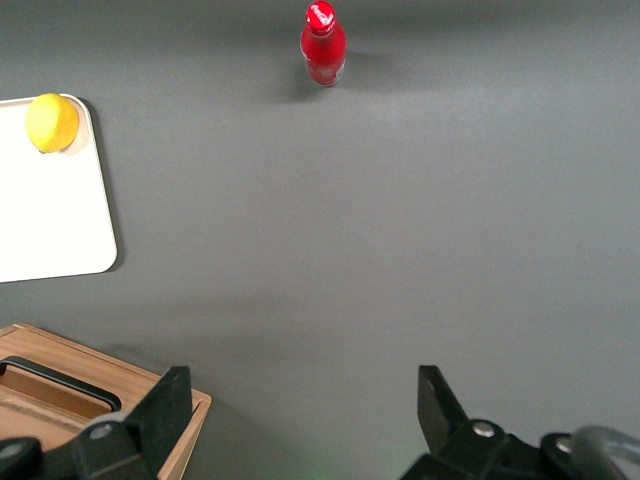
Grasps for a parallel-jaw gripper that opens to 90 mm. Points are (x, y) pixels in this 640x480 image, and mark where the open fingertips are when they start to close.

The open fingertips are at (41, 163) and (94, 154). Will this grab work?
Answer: No

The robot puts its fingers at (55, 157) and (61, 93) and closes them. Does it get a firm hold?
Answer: Yes

